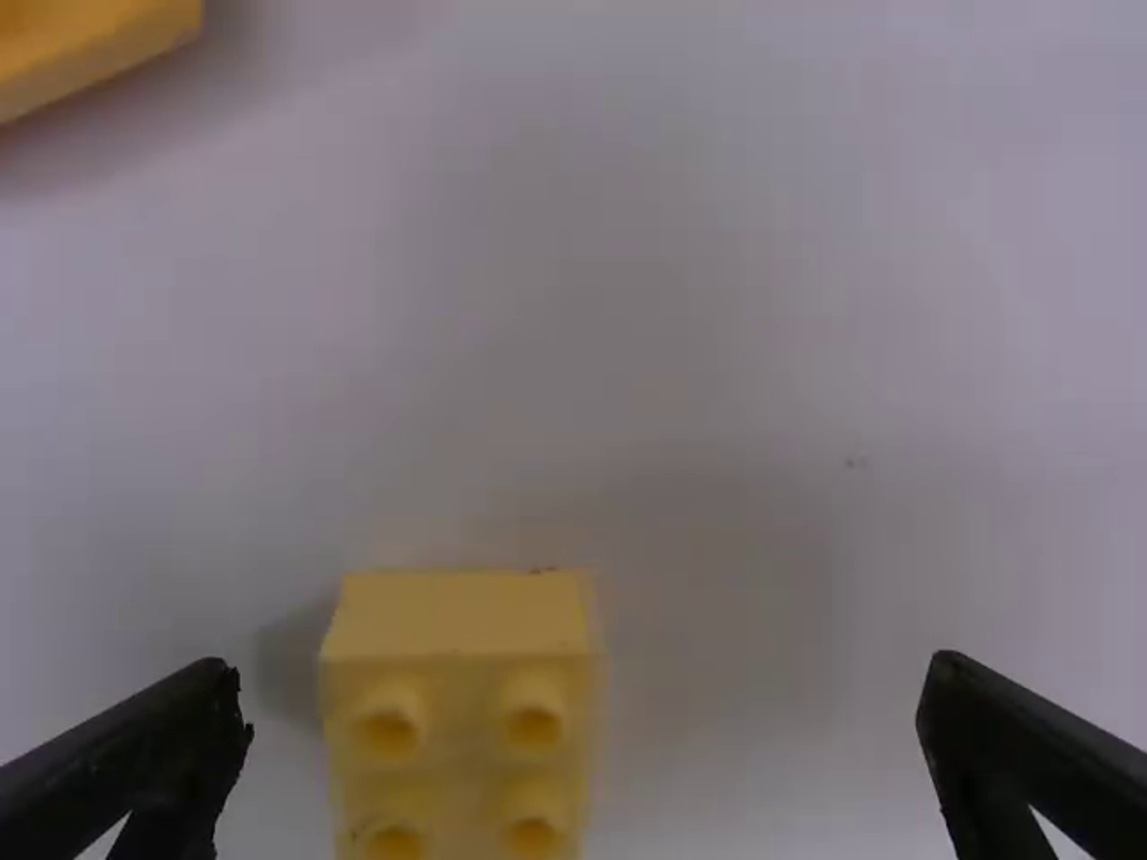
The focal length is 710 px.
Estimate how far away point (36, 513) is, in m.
0.089
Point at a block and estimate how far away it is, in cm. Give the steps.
Location: (459, 679)
Edge pixels: (323, 715), (594, 715)
Size in pixels = 594 - 323 = 271 px
Real size ~ 3.0 cm
Distance from the camera = focal length * real size / size in pixels = 710 * 3.0 / 271 = 7.9 cm
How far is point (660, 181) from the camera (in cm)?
8.3
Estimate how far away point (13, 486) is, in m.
0.088
